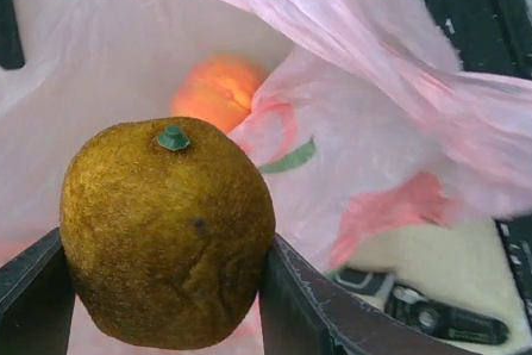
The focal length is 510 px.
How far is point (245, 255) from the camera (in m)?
0.120
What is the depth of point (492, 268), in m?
0.346
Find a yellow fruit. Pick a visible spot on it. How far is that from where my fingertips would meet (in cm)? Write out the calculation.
Where the fingertips would meet: pixel (168, 243), depth ≈ 14.8 cm
Yellow fruit: pixel (168, 217), depth ≈ 11.1 cm
Ahead = object depth - fingertip depth = 11.1 - 14.8 = -3.7 cm
Right of the fingertips ≈ 0.2 cm
Down from the fingertips ≈ -1.2 cm
Total distance = √(ahead² + right² + down²) = √((-3.7)² + 0.2² + (-1.2)²) = 3.9 cm
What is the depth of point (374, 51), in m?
0.157
